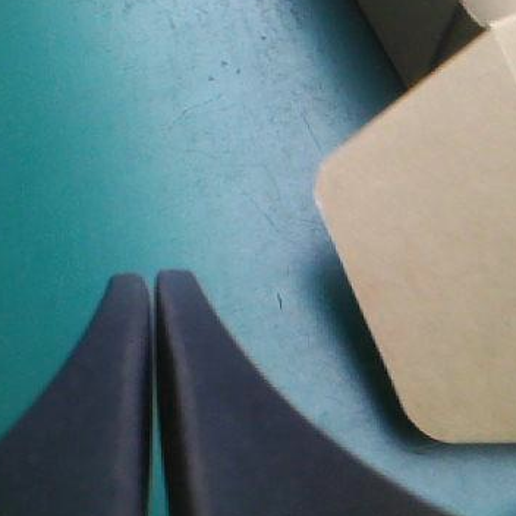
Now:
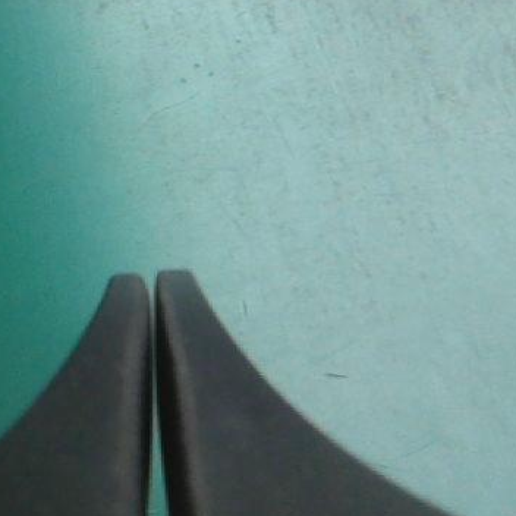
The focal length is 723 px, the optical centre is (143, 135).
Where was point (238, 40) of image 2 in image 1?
[263, 37]
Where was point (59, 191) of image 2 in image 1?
[95, 189]
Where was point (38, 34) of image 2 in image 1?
[68, 35]
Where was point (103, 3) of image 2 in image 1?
[130, 3]
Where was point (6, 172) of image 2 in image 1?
[44, 172]
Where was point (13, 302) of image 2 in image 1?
[57, 298]
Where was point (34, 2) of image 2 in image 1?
[62, 3]
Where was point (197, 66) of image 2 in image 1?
[224, 64]
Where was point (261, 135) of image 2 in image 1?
[289, 131]
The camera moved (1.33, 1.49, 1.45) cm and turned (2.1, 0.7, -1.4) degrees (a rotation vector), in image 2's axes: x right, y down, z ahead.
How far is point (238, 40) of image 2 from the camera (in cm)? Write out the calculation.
Match in image 1: (263, 37)
Lens distortion: small
Without the rotation = (263, 37) rotated by (-2.1, -0.7, 1.4) degrees = (255, 67)
Shift in y = 67 − 40 = 27 px
Pixels from centre = 67 − 135 = -68 px
Depth = (focal length × move down − pixels from centre × move ahead) / shift = (723 × 1.49 − (-68) × 1.45) / 27 = (1077.27 − (-98.6)) / 27 = 1175.87 / 27 = 43.6 cm
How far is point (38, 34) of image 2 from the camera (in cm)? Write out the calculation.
Match in image 1: (68, 35)
Lens distortion: small
Without the rotation = (68, 35) rotated by (-2.1, -0.7, 1.4) degrees = (62, 60)
Shift in y = 60 − 34 = 26 px
Pixels from centre = 60 − 135 = -75 px
Depth = (focal length × move down − pixels from centre × move ahead) / shift = (723 × 1.49 − (-75) × 1.45) / 26 = (1077.27 − (-108.75)) / 26 = 1186.02 / 26 = 45.6 cm
